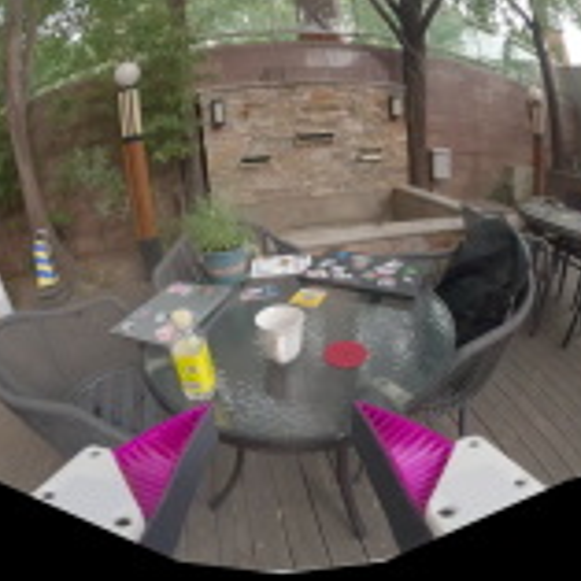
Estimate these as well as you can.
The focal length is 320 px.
point <360, 309> observed depth: 0.813 metres
the yellow cup at <194, 360> distance to camera: 0.516 metres
the stone wall at <312, 135> vs the white cup at <279, 334> closest: The white cup
camera proximity the table we note metal chairs at <53, 375> vs point <24, 157>: The table we note metal chairs at <53, 375>
true distance the table we note metal chairs at <53, 375> to the stone wall at <312, 135>: 3.348 metres
closer: point <257, 12> or point <494, 183>: Point <257, 12>
nearer item, point <349, 397> vs point <271, 168>: Point <349, 397>
depth at point <275, 371>: 0.619 metres
